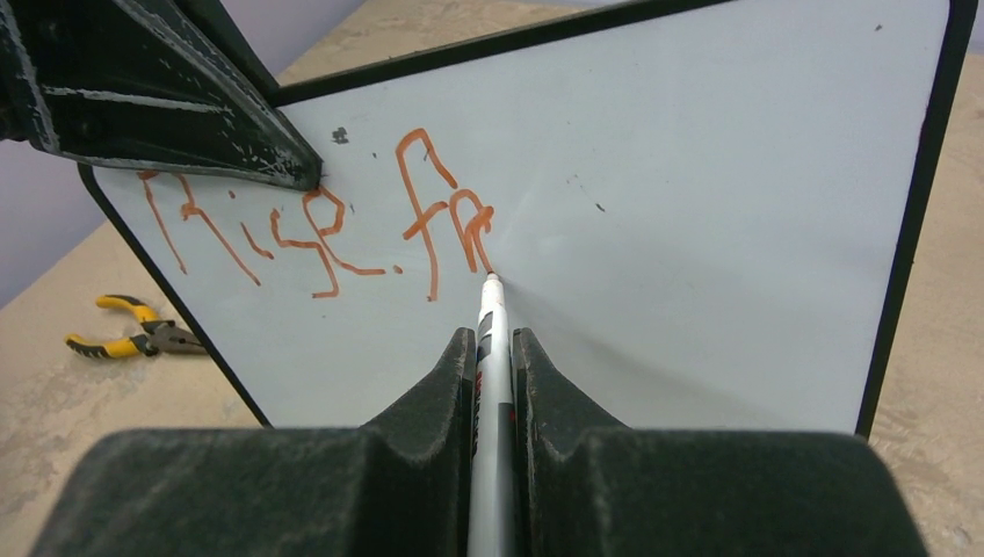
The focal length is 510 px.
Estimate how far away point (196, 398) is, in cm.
38.0
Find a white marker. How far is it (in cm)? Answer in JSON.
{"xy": [493, 507], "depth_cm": 8.7}
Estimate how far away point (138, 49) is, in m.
0.150
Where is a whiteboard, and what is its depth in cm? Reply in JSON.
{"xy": [660, 161], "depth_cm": 16.0}
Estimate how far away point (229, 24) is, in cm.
16.6
